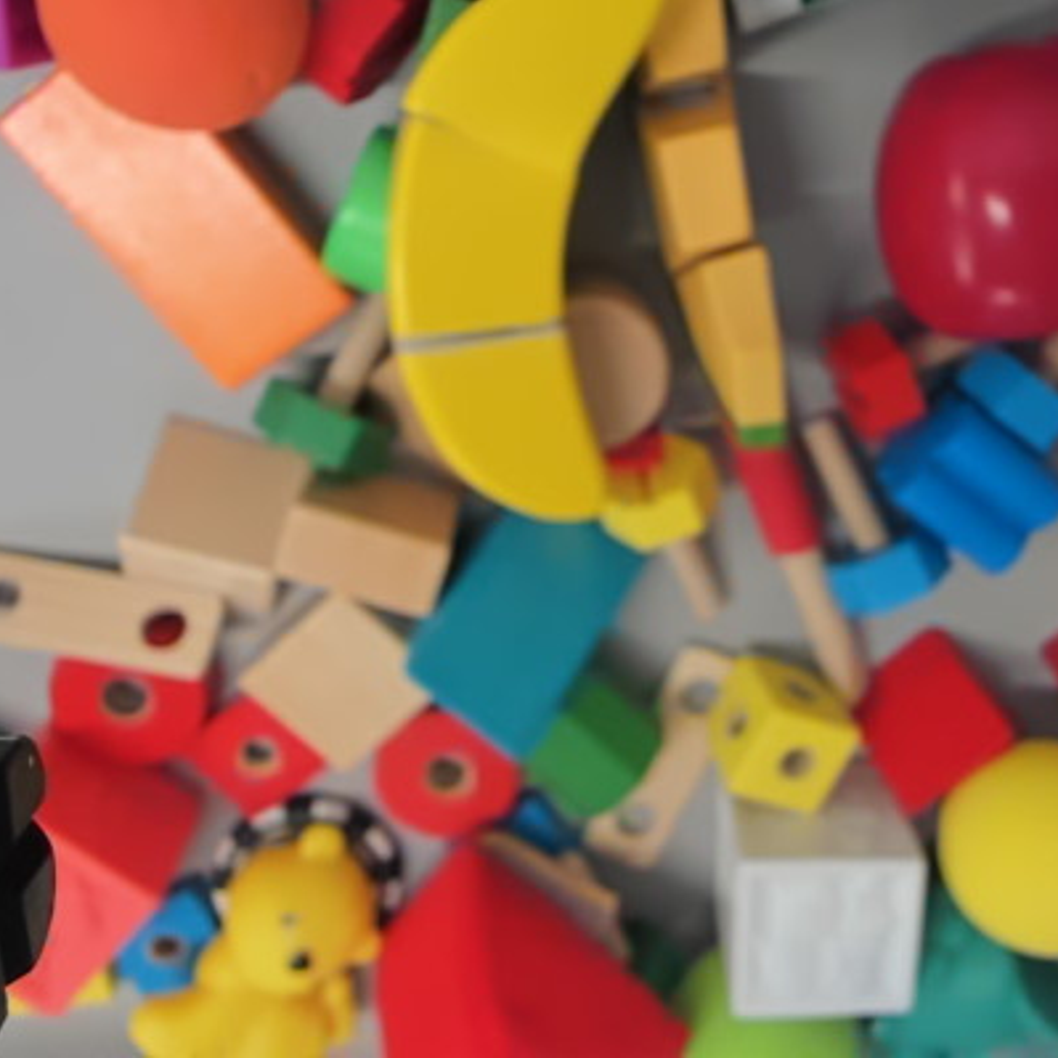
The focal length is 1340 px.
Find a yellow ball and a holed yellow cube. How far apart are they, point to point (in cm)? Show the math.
Yellow ball: at (1032, 844), depth ≈ 38.9 cm
Holed yellow cube: at (786, 735), depth ≈ 40.0 cm
Offset across the image ≈ 7.5 cm
Depth offset = 40.0 - 38.9 = 1.1 cm
Distance = √(offset across the image² + depth offset²) = √(7.5² + 1.1²) = 7.6 cm
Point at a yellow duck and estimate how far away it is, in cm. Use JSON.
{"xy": [290, 940], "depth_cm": 41.1}
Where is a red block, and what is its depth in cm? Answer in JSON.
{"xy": [518, 966], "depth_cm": 40.0}
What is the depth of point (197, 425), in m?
0.399
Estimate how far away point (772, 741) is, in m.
0.400
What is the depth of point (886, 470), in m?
0.391
